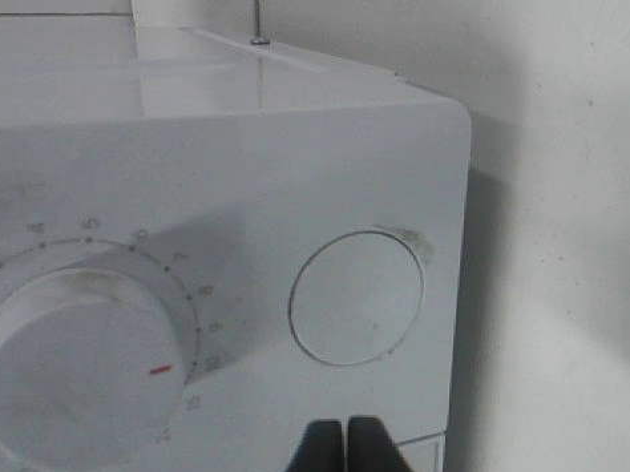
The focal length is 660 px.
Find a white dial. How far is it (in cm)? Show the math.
Position in the image: (81, 375)
Opposite edges: (68, 470), (97, 268)
Apparent span = sqrt((97 - 68)**2 + (470 - 268)**2) = 204 px
Physical span ~ 4.0 cm
Depth = focal length * physical span / apparent span = 660 * 4.0 / 204 = 12.9 cm
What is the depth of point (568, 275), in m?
0.150
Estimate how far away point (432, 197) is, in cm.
15.5
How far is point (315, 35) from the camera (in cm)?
27.6
